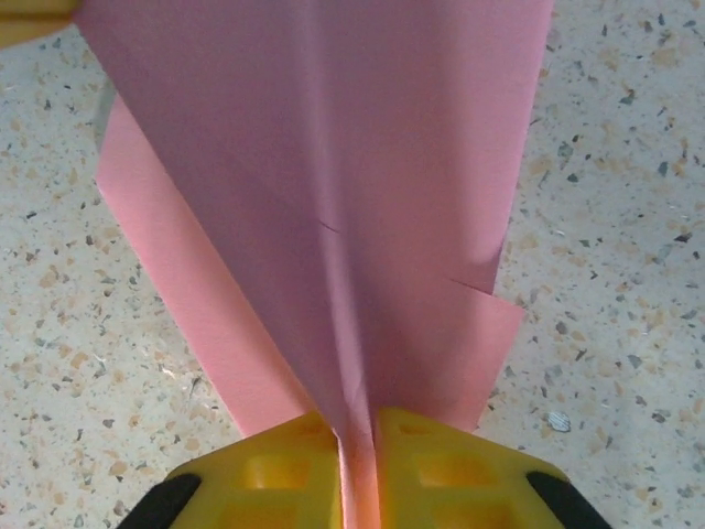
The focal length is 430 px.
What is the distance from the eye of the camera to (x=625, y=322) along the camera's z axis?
0.092m

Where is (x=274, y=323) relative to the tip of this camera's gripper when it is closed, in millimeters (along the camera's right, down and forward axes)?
(-19, -23, 2)

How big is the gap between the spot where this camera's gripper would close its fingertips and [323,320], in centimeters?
2.5

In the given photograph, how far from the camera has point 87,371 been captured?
0.334ft

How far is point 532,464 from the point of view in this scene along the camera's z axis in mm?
66

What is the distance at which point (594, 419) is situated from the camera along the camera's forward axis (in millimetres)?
92

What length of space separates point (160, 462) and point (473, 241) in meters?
0.087

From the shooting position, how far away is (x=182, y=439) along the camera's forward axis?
9.9 centimetres

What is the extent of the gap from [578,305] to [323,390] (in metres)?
0.058

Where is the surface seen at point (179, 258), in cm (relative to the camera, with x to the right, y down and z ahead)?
(-4.1, -0.2, 10.0)

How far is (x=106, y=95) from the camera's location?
4.10 inches

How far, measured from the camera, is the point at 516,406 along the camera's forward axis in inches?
3.66

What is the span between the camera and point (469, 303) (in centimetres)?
9.2

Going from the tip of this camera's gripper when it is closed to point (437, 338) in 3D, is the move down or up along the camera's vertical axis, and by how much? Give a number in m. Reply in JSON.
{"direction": "up", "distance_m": 0.020}

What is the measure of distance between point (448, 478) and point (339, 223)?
2.12 inches

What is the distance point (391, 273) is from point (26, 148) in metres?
0.095

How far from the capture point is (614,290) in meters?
0.092

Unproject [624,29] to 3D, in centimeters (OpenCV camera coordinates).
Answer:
(5.9, -5.3, 9.4)

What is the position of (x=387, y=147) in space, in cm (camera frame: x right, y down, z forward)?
(0.7, -2.6, 9.3)

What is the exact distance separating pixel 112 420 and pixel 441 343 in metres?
0.079

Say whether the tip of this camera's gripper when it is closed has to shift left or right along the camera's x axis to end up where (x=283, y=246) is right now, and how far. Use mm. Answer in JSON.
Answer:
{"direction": "left", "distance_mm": 17}

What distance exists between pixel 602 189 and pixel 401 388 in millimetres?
61
